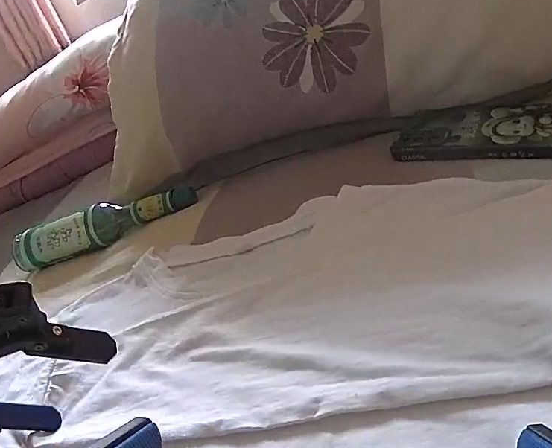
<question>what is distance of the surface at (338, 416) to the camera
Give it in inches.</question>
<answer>approx. 9.8 in</answer>
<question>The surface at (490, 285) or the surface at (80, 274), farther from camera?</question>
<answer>the surface at (80, 274)</answer>
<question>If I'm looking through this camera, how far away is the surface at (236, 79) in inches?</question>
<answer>approx. 21.0 in</answer>
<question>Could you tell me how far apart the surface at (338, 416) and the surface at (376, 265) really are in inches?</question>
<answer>approx. 4.6 in</answer>
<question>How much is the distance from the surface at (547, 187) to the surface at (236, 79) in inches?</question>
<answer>approx. 12.5 in</answer>
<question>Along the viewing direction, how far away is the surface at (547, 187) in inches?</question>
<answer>approx. 12.8 in</answer>
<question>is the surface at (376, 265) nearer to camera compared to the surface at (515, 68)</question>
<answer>yes</answer>
